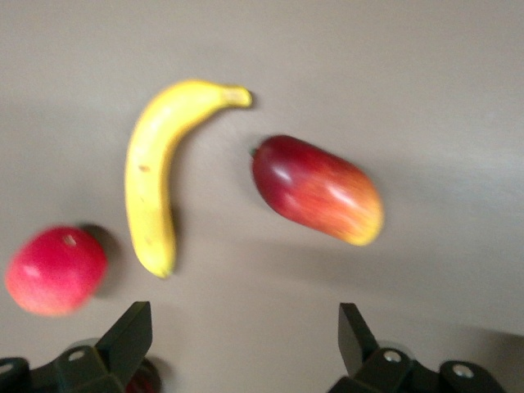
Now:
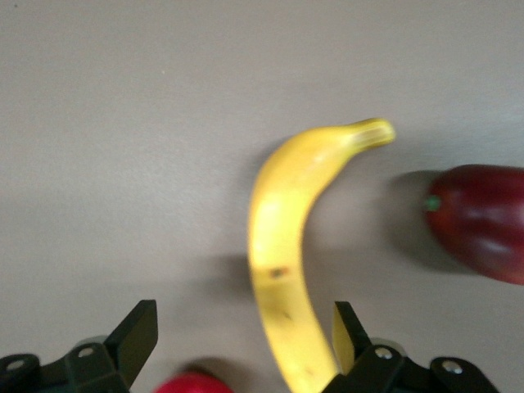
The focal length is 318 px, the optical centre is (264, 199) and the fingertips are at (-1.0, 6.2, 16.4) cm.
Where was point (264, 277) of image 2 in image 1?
[133, 170]
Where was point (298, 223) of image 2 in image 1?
[167, 141]
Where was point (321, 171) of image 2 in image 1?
[191, 110]
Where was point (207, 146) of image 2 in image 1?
[130, 72]
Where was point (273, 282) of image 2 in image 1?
[138, 175]
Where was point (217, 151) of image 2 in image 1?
[136, 78]
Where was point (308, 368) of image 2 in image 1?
[147, 239]
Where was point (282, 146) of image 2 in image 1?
[171, 85]
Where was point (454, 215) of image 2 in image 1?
[261, 164]
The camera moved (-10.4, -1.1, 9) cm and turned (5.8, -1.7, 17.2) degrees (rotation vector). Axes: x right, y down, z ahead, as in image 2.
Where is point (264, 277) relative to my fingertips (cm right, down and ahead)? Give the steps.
Match in image 1: (133, 170)
Lens distortion: small
With the camera's turn undone = (133, 170) rotated by (-5.8, 1.7, -17.2) degrees = (146, 240)
Parallax in x = 146 - 264 = -118 px
Pixels from centre = 146 - 264 = -118 px
Depth = (focal length * move right - pixels from centre * move ahead) / parallax = (318 * (-10.4) - (-118) * 9) / (-118) = (-3307.2 - (-1062)) / (-118) = -2245.2 / (-118) = 19.0 cm
Right of the camera = (x - centre x) * depth / focal length = (264 - 264) * 19.0 / 318 = 0.0 cm
Down from the camera = (y - centre y) * depth / focal length = (277 - 199) * 19.0 / 318 = 4.7 cm
Offset = (right, down, depth) - fingertips = (0.0, 4.7, 19.0) - (-1.0, 6.2, 16.4) = (1.0, -1.5, 2.6) cm
Between the fingers? no
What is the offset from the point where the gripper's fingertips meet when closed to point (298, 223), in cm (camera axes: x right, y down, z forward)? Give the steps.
Match in image 1: (167, 141)
Lens distortion: small
With the camera's turn undone = (167, 141) rotated by (-5.8, 1.7, -17.2) degrees = (170, 203)
Parallax in x = 170 - 298 = -128 px
Pixels from centre = 170 - 264 = -94 px
Depth = (focal length * move right - pixels from centre * move ahead) / parallax = (318 * (-10.4) - (-94) * 9) / (-128) = (-3307.2 - (-846)) / (-128) = -2461.2 / (-128) = 19.2 cm
Right of the camera = (x - centre x) * depth / focal length = (298 - 264) * 19.2 / 318 = 2.1 cm
Down from the camera = (y - centre y) * depth / focal length = (223 - 199) * 19.2 / 318 = 1.4 cm
Offset = (right, down, depth) - fingertips = (2.1, 1.4, 19.2) - (-1.0, 6.2, 16.4) = (3.1, -4.8, 2.8) cm
Between the fingers? no
